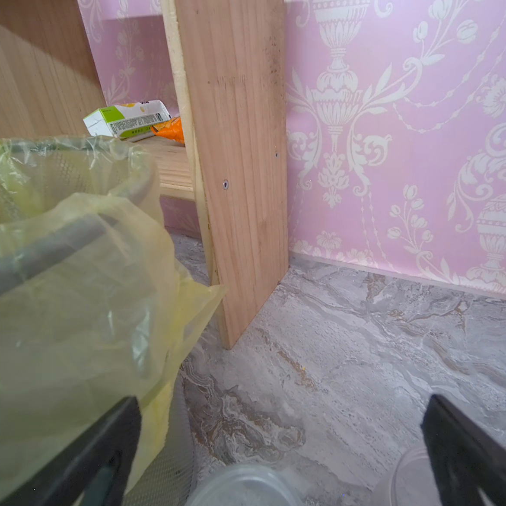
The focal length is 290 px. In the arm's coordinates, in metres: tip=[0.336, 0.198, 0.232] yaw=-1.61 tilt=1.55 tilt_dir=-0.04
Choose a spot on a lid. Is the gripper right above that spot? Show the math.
Lid: at (247, 487)
Going straight down, the gripper lands: below the image
Offset right in the image ≈ -0.039 m
Offset up in the image ≈ 0.081 m
Image right, in the arm's axes = (cos(yaw), sin(yaw)) = (cos(-1.61), sin(-1.61)) = (-0.039, -0.999)
Image up, in the arm's axes = (-sin(yaw), cos(yaw)) = (0.999, -0.039)
Move = offset right × image right + offset up × image up = -0.039 × (-0.039, -0.999) + 0.081 × (0.999, -0.039) = (0.082, 0.036) m
Goal = tip + move = (0.336, 0.198) + (0.082, 0.036) = (0.418, 0.234) m
Distance to move = √(0.082² + 0.036²) = 0.090 m
Lined up (within 0.02 m)? 0.090 ≥ 0.02, so no
